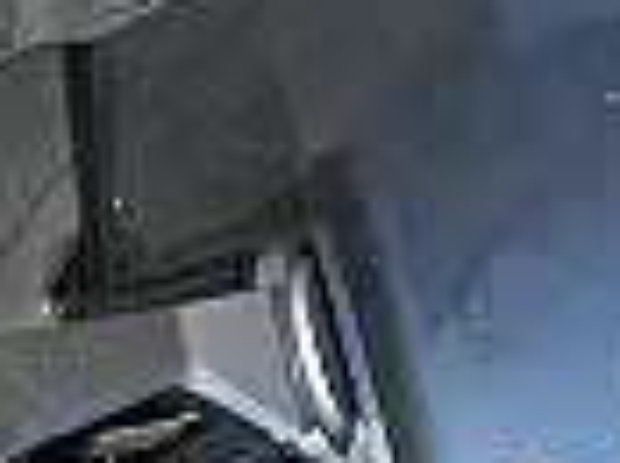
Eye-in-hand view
camera proximity point (124, 338) vs point (609, 238): point (124, 338)
depth separation point (260, 366) to point (431, 252): 10.9cm
point (573, 24)/point (174, 17) farther from lens: point (174, 17)
point (274, 74) camera range: 48.7cm
